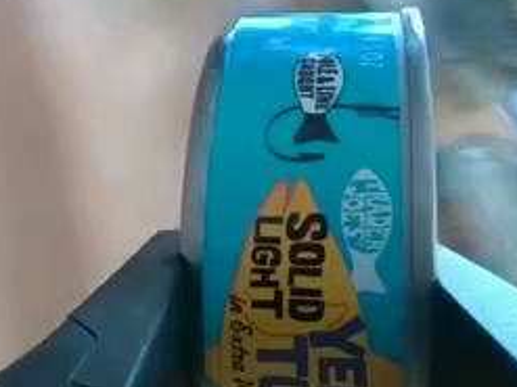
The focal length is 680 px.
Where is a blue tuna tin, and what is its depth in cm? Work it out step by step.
Position in the image: (312, 270)
Endpoints: (183, 249), (430, 249)
Size in the image = 430 − 183 = 247 px
Real size ≈ 3.2 cm
Depth = focal length × real size / size in the image = 680 × 3.2 / 247 = 8.8 cm
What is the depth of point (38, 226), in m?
0.237
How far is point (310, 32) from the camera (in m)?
0.102
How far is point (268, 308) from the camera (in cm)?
8.8
